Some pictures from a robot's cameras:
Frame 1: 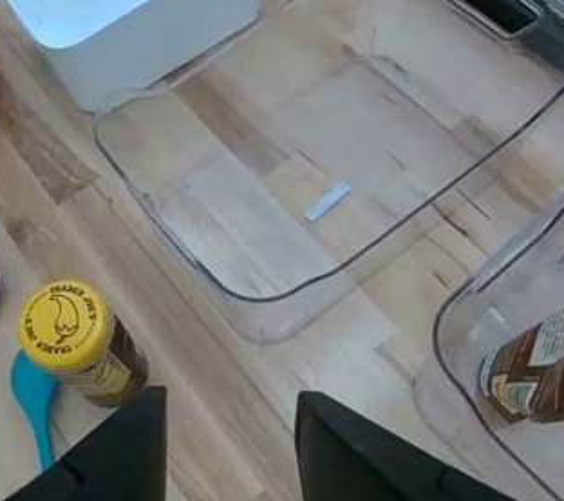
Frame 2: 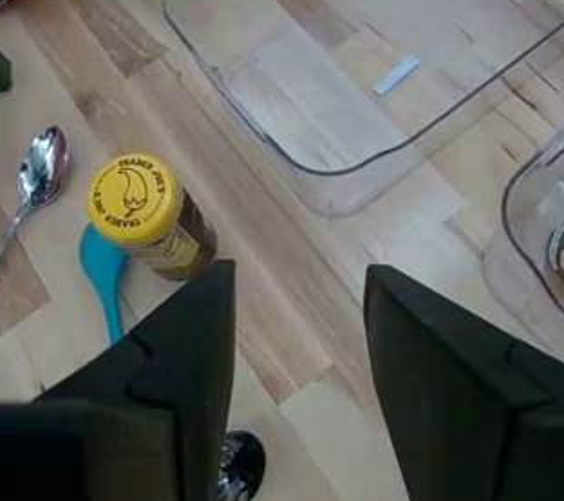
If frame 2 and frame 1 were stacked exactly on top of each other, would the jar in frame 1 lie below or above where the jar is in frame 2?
Below.
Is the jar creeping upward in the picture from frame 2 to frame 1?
No.
